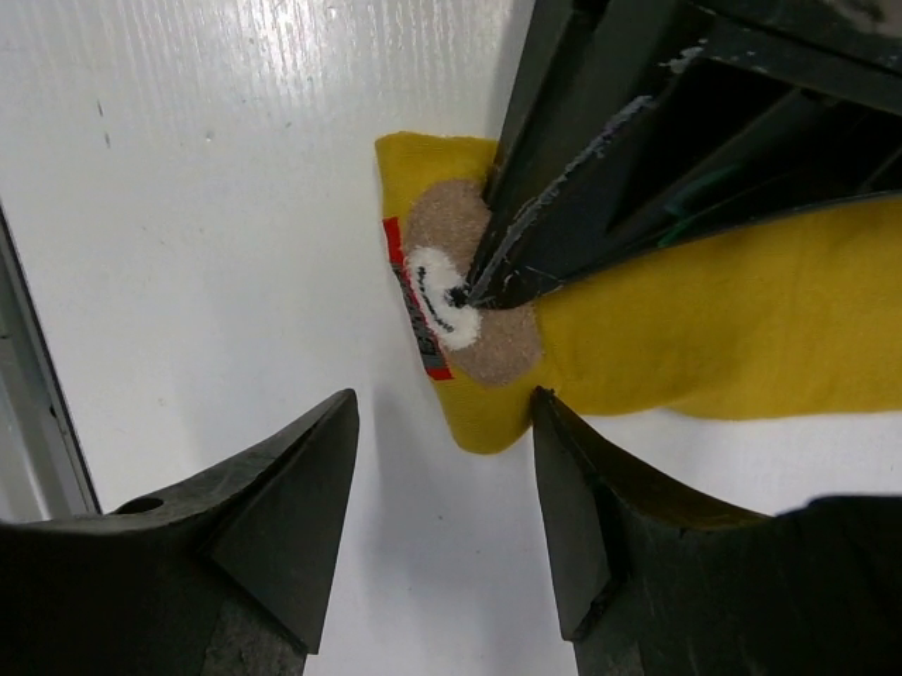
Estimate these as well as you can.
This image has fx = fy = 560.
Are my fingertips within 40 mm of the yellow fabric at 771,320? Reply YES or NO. NO.
